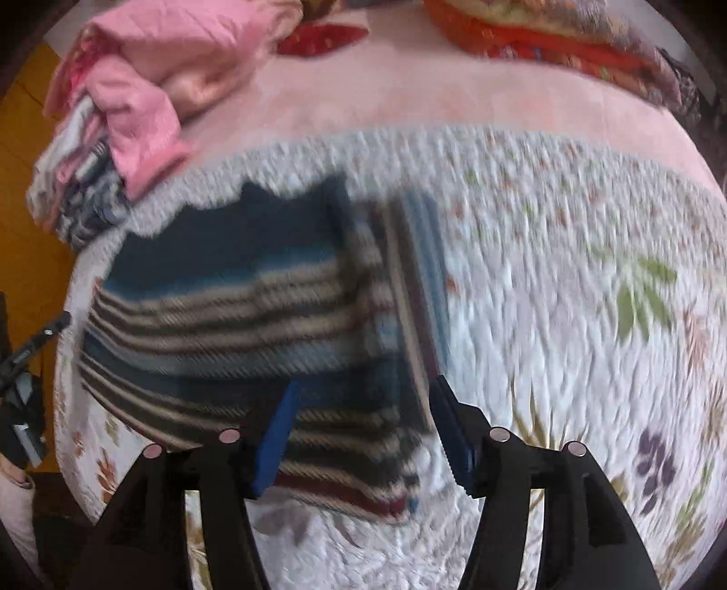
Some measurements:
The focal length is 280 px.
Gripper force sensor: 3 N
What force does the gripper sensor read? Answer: The gripper force sensor reads 3 N.
whether the point at (x=391, y=245) is farther from the viewer than the point at (x=194, y=345)
True or false? Answer: False.
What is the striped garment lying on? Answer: It is lying on a pale bedspread or cloth with a leaf and flower pattern.
Which is further into the scene, the point at (x=437, y=148) or the point at (x=445, y=326)? Answer: point at (x=437, y=148)
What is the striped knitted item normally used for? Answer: Wearing as clothing
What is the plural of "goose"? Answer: Geese
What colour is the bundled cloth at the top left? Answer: Mostly pink
